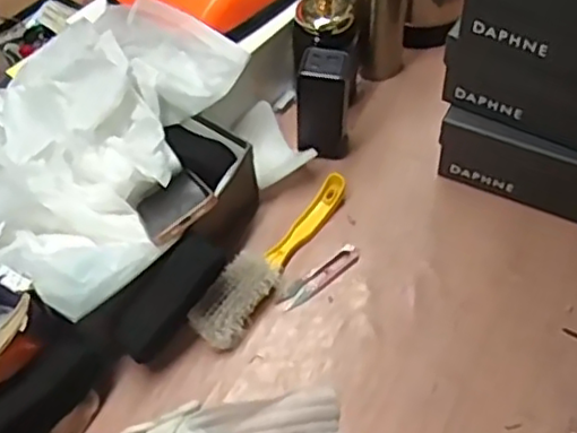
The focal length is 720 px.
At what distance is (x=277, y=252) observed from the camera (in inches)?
30.53

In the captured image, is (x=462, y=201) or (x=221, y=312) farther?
(x=462, y=201)

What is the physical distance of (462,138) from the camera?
76.4cm

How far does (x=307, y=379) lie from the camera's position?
70.5 centimetres

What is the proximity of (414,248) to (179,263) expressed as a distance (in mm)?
255

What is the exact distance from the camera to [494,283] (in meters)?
0.748

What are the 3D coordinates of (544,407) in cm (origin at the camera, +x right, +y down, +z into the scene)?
(23.7, 17.6, 67.0)

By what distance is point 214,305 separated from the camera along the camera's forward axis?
0.723 metres

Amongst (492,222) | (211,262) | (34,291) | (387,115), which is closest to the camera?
(34,291)

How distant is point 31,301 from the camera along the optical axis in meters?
0.616

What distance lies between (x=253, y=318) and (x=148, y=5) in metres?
0.367

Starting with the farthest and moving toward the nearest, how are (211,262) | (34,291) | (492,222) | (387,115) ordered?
1. (387,115)
2. (492,222)
3. (211,262)
4. (34,291)

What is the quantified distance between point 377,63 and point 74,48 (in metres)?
0.379

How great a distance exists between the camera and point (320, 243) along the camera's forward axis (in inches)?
31.85

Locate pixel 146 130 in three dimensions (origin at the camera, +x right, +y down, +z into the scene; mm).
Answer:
(-153, -94, 785)

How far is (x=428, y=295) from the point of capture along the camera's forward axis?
2.449ft

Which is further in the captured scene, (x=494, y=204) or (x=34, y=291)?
(x=494, y=204)

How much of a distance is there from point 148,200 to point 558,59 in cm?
45.5

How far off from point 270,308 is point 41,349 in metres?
0.222

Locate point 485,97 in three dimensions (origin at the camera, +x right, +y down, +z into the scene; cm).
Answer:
(20.4, -12.3, 73.2)

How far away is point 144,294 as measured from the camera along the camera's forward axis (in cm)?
69.0

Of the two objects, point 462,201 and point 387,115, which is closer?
point 462,201

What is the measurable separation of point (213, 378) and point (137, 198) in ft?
0.744
